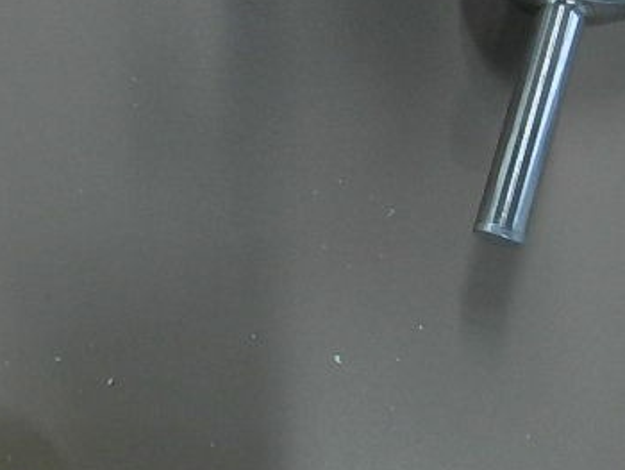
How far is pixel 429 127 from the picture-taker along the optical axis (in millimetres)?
353

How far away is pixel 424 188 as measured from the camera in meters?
0.353

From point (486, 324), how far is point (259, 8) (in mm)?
166

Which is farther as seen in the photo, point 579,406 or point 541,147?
point 579,406

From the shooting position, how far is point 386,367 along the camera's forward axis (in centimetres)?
35.1

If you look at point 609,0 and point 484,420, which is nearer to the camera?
point 609,0

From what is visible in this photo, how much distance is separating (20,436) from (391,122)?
207mm

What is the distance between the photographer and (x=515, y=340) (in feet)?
1.150

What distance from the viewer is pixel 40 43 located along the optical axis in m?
0.357

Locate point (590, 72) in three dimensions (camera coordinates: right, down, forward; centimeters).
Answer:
(11.8, -6.9, 35.3)

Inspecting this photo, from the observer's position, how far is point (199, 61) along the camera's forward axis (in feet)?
1.166

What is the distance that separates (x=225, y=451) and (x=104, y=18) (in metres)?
0.194

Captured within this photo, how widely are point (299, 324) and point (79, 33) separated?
0.525 feet

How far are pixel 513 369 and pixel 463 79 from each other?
0.123m

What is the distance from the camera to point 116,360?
0.353 m

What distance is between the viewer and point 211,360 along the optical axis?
0.352 metres

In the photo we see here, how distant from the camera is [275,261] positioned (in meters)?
0.353

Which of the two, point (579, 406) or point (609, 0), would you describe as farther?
point (579, 406)

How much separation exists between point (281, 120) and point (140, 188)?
0.223ft

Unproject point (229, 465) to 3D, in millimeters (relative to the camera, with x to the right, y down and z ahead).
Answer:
(-35, 96, 351)

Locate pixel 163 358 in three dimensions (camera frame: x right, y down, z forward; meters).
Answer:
(-0.063, 0.052, 0.352)
